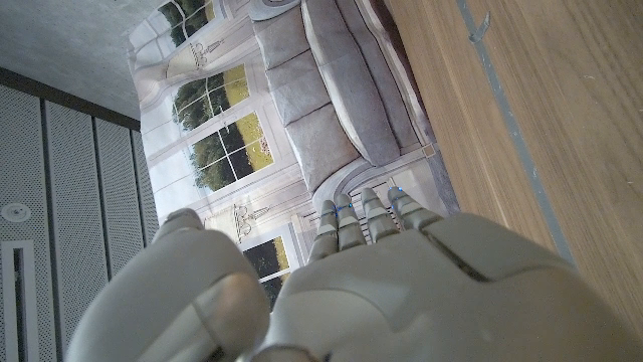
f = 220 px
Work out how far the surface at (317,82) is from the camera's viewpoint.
It's about 61.1 centimeters away.
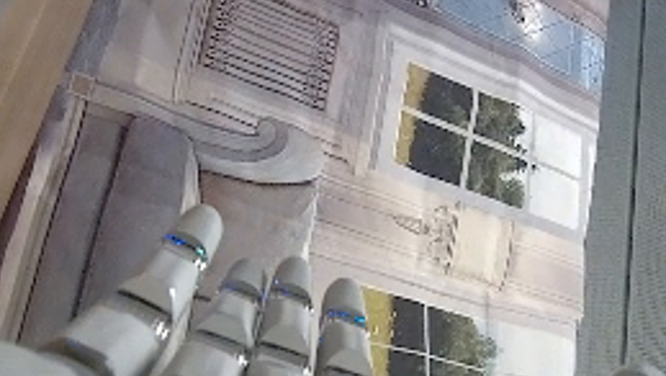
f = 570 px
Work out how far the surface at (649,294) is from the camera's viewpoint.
It's about 158.0 centimeters away.
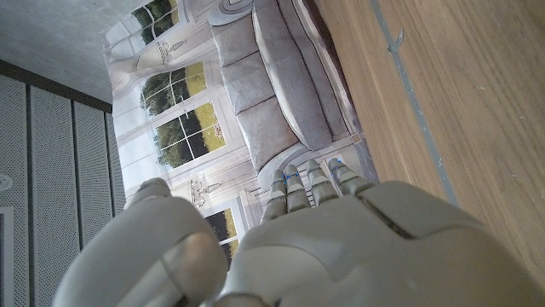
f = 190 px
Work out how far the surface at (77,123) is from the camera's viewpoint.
It's about 124.8 centimeters away.
